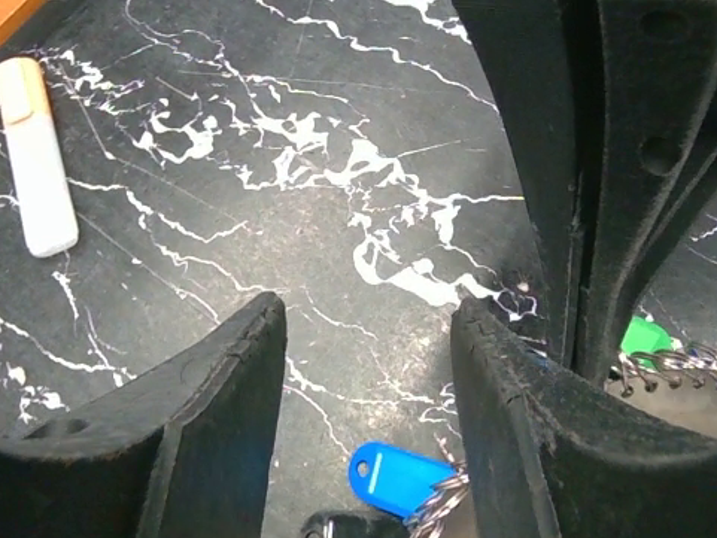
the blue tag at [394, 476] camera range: 23.3 cm
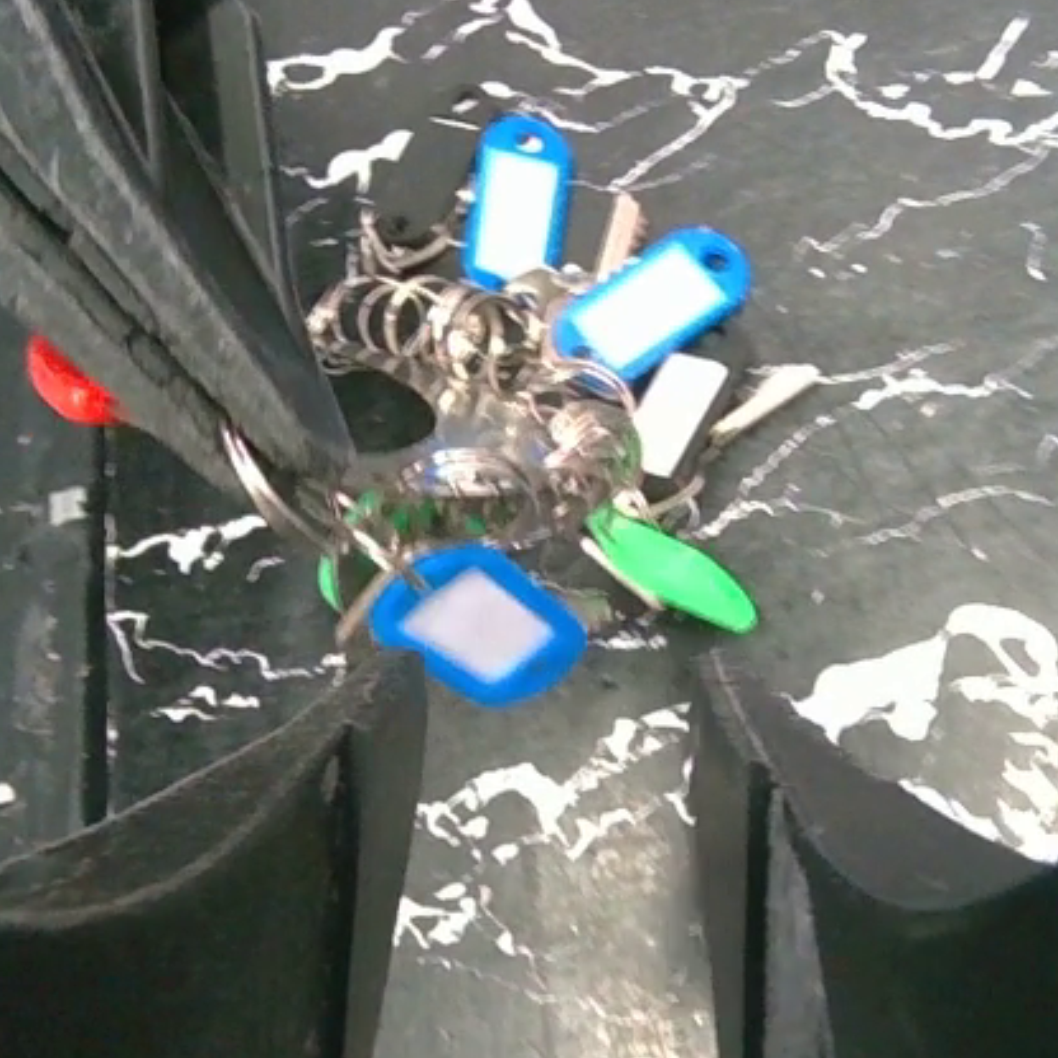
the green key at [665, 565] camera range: 21.5 cm
